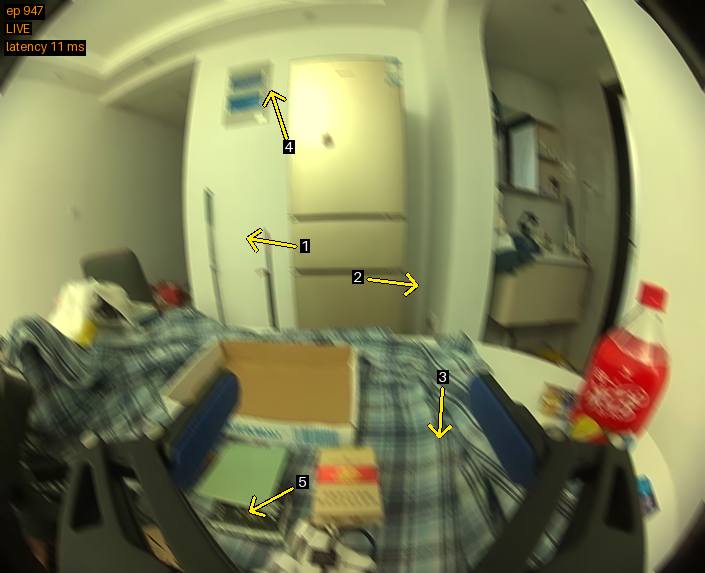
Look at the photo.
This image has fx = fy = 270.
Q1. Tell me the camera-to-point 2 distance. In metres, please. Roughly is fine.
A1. 1.8m

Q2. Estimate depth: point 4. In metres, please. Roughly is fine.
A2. 1.4m

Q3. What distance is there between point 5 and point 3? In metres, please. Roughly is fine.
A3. 0.2m

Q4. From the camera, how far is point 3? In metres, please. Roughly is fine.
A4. 0.3m

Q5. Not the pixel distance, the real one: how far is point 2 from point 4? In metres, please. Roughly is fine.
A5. 1.7m

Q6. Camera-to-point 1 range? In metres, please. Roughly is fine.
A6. 1.7m

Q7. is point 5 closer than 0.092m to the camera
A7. No

